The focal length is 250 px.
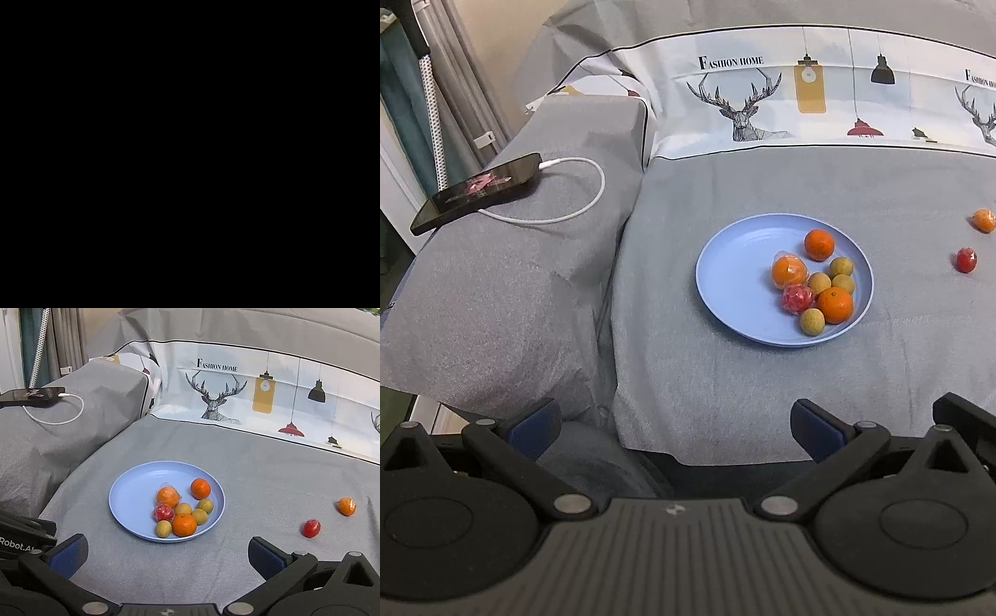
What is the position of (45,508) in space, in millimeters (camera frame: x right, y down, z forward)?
(-229, 72, 339)

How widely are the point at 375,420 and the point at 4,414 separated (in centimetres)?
97.8

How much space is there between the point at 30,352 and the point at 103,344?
0.343 metres

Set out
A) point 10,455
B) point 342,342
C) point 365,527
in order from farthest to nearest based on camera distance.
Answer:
1. point 342,342
2. point 365,527
3. point 10,455

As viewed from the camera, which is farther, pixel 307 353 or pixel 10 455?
pixel 307 353

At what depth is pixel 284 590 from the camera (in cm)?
6.4

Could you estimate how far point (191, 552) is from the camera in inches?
13.65

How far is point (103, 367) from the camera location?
0.590 metres

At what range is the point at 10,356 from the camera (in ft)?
2.762

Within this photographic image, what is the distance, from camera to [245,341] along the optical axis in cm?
67.6

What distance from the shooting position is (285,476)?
51.6 centimetres

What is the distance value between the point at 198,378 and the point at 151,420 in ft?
0.689

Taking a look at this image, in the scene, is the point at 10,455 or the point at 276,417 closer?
the point at 10,455

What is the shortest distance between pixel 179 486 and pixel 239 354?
47.7 centimetres

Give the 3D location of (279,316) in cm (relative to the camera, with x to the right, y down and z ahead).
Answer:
(27.8, -44.3, 61.9)

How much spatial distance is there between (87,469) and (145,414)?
0.317 metres

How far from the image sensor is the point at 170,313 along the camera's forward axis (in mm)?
700

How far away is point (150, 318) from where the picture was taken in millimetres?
713

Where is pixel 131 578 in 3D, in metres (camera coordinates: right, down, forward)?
(-0.078, 0.160, 0.305)

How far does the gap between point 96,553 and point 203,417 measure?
1.725 ft

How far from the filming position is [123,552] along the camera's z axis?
338mm

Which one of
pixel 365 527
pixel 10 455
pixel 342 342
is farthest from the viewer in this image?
pixel 342 342

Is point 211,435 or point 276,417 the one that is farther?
point 276,417
